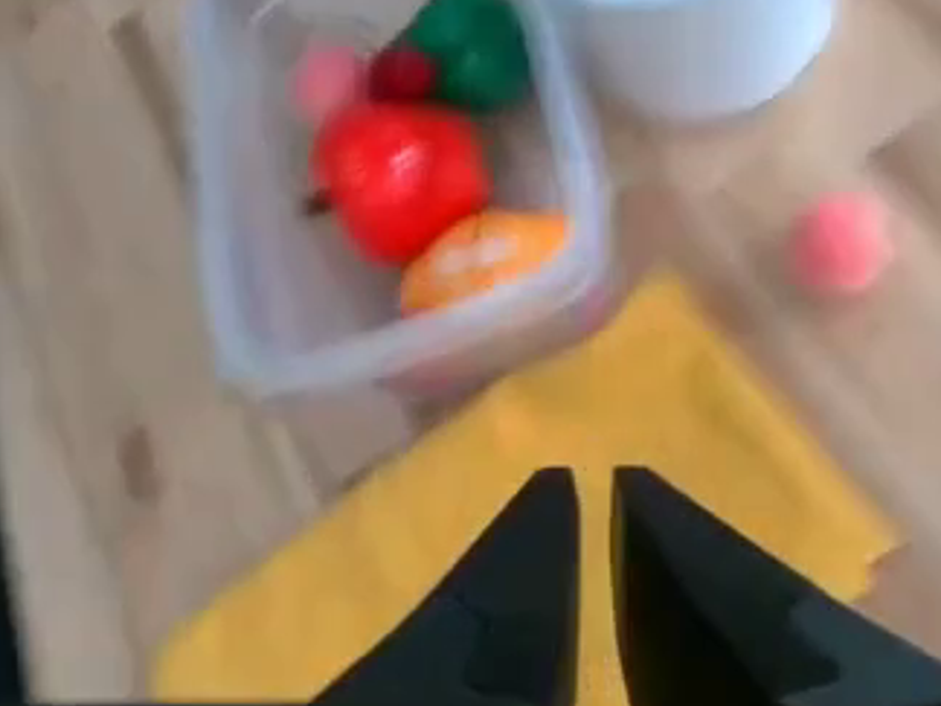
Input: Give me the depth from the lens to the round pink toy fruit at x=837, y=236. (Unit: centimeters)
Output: 29 cm
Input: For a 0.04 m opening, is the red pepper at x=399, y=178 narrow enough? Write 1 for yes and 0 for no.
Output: 0
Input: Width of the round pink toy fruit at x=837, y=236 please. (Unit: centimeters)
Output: 3 cm
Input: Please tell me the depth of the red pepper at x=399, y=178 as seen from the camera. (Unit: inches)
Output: 12 in
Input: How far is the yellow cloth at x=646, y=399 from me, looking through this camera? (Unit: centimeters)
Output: 30 cm
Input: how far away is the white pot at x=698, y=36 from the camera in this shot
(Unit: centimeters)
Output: 29 cm
